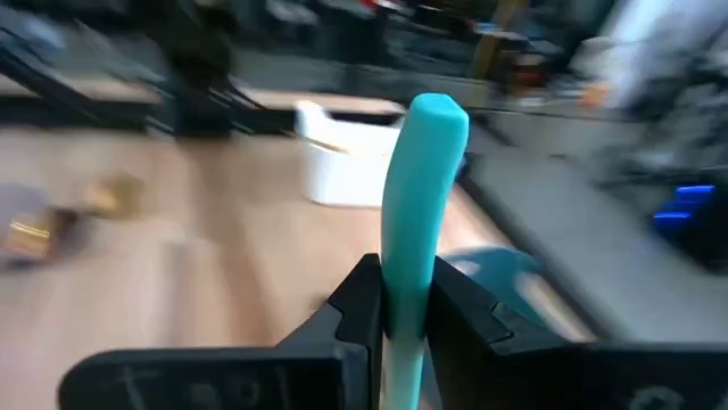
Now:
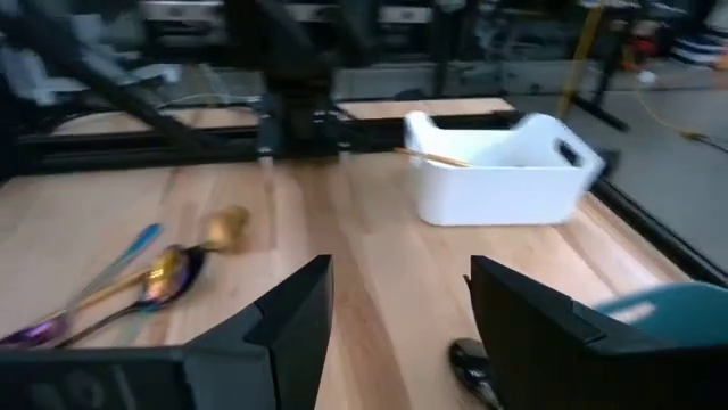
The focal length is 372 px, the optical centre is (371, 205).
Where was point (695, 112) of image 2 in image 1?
[562, 136]
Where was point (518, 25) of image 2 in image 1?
[425, 40]
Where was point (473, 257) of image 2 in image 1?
moved
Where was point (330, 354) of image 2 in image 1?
[209, 305]
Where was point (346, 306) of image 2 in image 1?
[228, 267]
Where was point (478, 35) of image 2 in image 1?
[388, 44]
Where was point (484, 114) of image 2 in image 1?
[380, 114]
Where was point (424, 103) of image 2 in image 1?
[321, 95]
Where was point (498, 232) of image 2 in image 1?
[373, 213]
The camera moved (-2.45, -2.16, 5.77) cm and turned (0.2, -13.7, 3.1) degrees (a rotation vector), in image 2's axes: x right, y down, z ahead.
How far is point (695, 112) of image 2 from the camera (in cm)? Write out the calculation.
Match in image 1: (562, 136)
Lens distortion: small
Without the rotation = (562, 136) rotated by (-0.2, 13.7, -3.1) degrees = (688, 111)
Disparity in x = 688 - 695 = -7 px, too small to triangulate
Depth by eye ≈ 307.6 cm
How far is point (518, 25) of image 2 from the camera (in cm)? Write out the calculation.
Match in image 1: (425, 40)
Lens distortion: small
Without the rotation = (425, 40) rotated by (-0.2, 13.7, -3.1) degrees = (511, 26)
Disparity in x = 511 - 518 = -7 px, too small to triangulate
Depth by eye ≈ 292.6 cm
